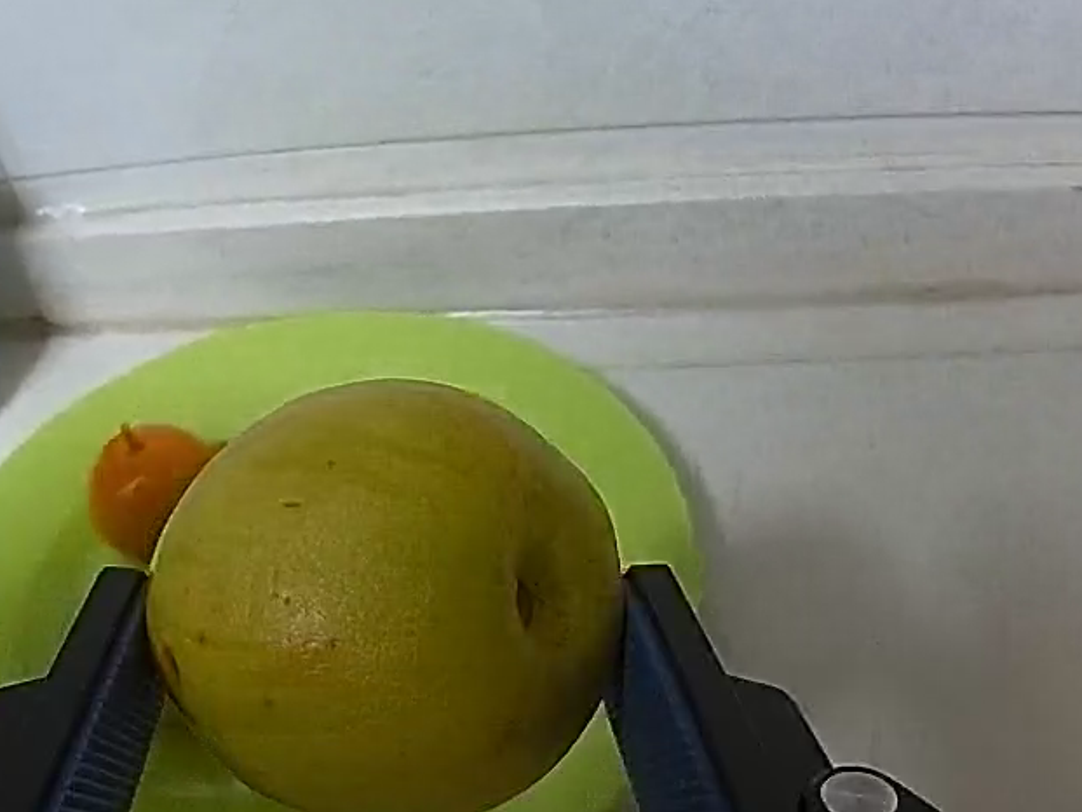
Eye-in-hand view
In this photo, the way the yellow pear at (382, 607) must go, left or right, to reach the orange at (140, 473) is left.
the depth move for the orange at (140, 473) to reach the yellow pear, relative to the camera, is closer
